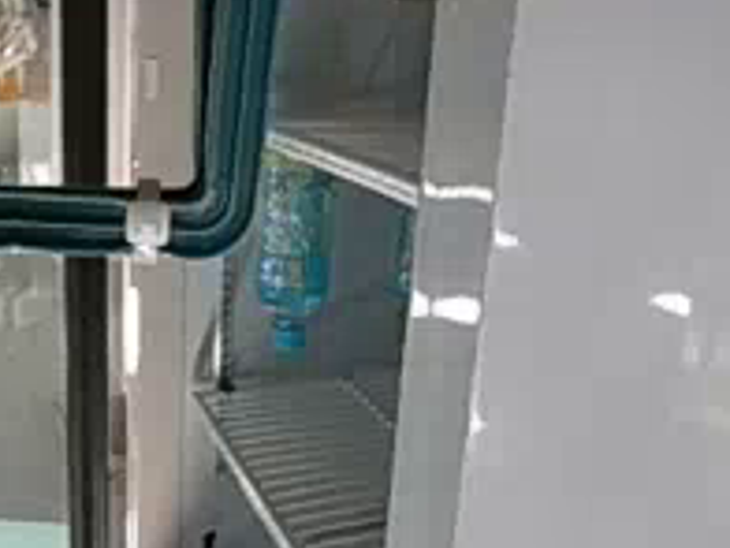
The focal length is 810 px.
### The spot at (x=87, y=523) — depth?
82.7 centimeters.

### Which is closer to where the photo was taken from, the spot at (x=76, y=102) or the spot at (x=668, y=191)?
The spot at (x=668, y=191).

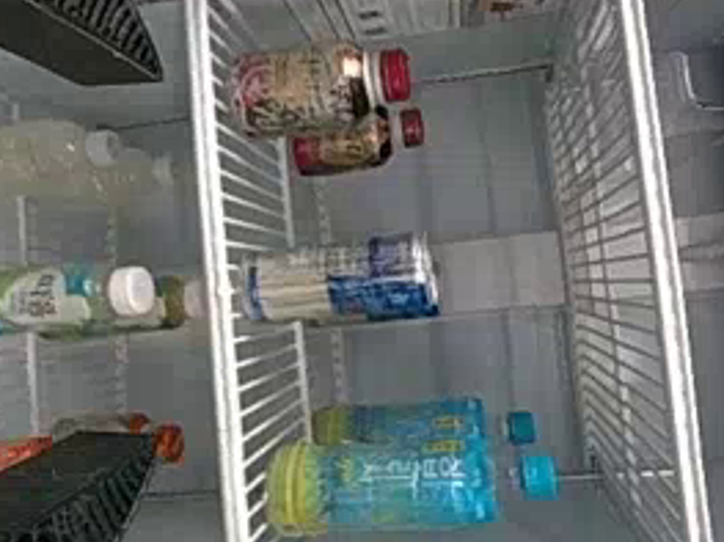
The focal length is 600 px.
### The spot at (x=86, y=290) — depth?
47.8 centimeters.

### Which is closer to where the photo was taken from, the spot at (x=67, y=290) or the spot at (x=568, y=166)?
The spot at (x=67, y=290).

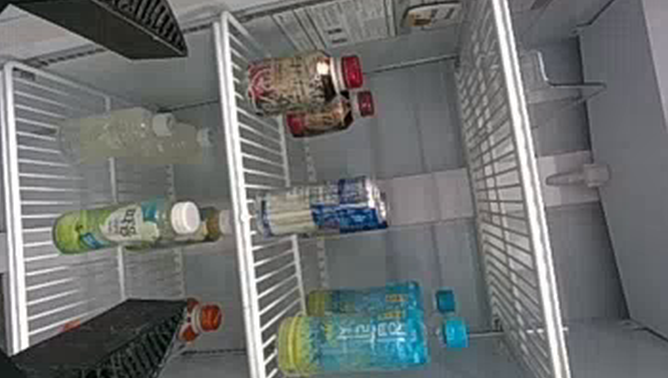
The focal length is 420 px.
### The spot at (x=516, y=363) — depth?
56.1 centimeters.

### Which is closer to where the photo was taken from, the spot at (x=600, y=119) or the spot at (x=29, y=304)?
The spot at (x=29, y=304).

